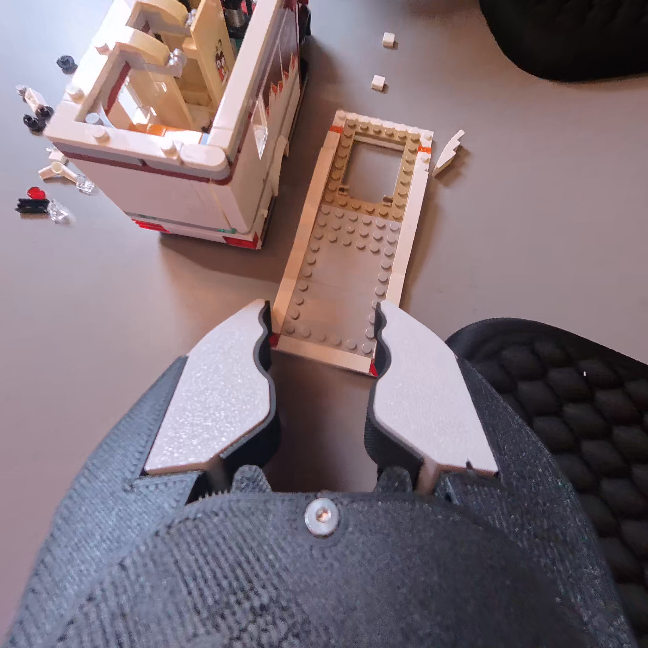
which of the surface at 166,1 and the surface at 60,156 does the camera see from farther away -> surface at 60,156
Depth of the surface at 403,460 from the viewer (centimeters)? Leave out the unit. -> 6.8
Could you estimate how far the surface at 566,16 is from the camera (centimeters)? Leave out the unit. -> 18.8
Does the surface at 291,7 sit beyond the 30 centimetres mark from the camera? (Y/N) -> N
